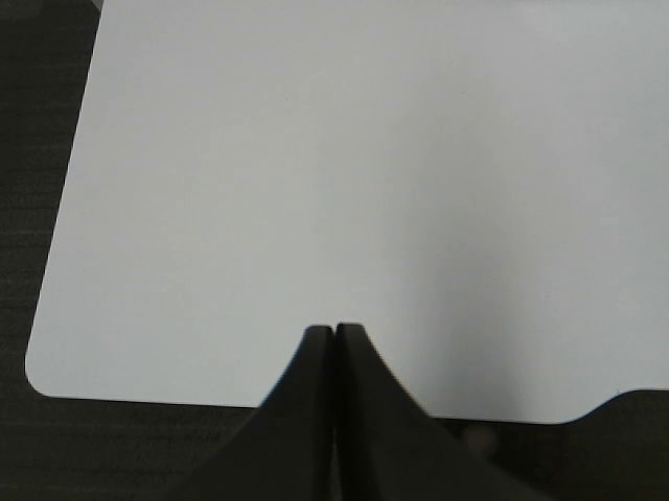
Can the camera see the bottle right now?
no
